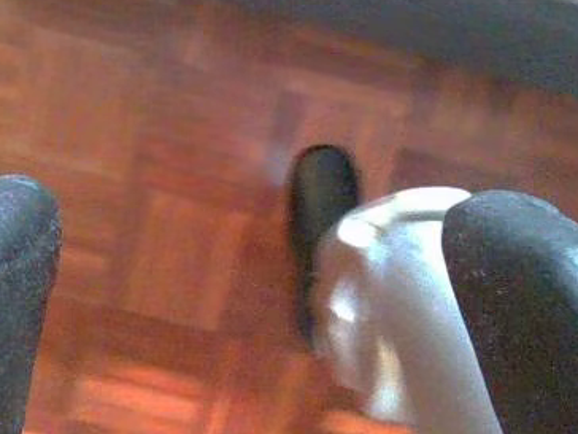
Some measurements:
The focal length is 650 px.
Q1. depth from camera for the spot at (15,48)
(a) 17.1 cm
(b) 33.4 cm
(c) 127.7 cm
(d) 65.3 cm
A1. d

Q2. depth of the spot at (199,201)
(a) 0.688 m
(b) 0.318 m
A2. a

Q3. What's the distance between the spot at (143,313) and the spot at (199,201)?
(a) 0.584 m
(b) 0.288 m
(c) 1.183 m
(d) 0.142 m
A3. d

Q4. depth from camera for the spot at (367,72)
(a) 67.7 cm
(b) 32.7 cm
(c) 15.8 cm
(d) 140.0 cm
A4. a

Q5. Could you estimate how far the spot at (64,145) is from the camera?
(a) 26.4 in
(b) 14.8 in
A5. a

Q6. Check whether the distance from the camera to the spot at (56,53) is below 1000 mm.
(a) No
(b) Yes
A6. b

